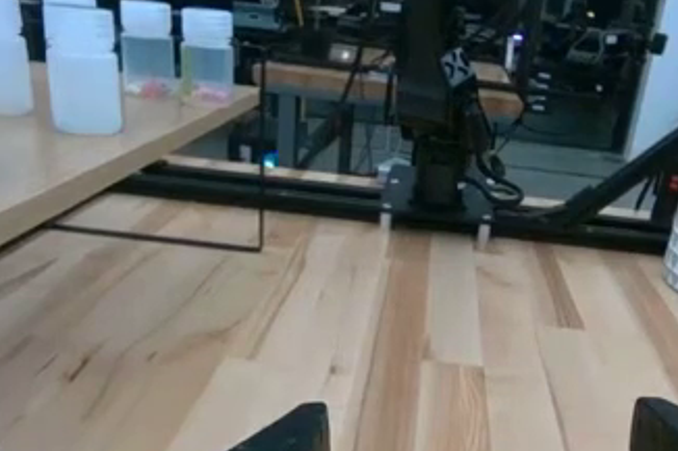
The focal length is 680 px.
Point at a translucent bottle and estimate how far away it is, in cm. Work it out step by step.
Location: (146, 15)
Opposite edges: (148, 1), (148, 96)
Span in pixels = 96 - 1 = 95 px
Physical span ≈ 6.0 cm
Depth = focal length * physical span / span in pixels = 680 * 6.0 / 95 = 42.9 cm
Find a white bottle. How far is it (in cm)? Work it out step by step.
Location: (82, 55)
Opposite edges: (48, 74), (116, 69)
Span in pixels = sqrt((116 - 48)^2 + (74 - 69)^2) = 68 px
Physical span ≈ 3.5 cm
Depth = focal length * physical span / span in pixels = 680 * 3.5 / 68 = 35.0 cm
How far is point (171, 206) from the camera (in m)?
0.714
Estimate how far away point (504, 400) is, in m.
0.440
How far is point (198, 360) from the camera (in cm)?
44.2
